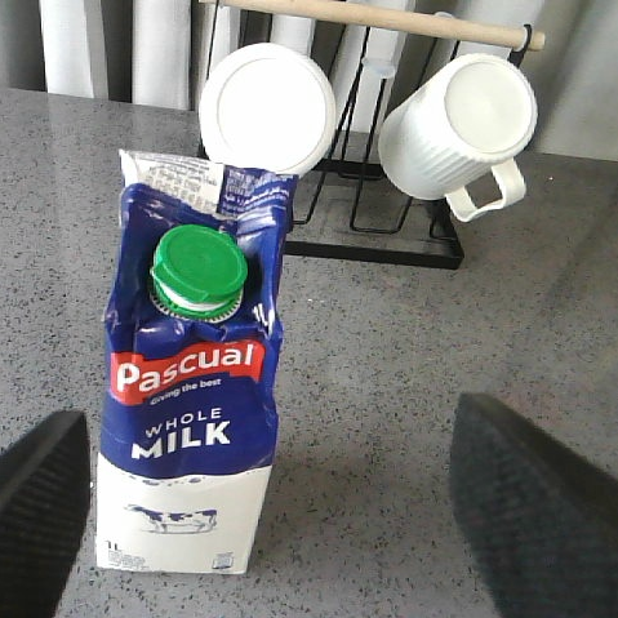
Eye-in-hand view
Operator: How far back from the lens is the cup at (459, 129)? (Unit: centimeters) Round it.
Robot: 41 centimeters
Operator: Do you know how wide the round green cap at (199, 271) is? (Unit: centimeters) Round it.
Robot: 3 centimeters
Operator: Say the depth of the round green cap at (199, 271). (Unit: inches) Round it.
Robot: 8 inches
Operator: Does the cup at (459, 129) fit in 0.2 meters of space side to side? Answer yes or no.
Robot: yes
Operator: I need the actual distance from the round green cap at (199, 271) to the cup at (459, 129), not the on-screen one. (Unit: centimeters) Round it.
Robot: 27 centimeters
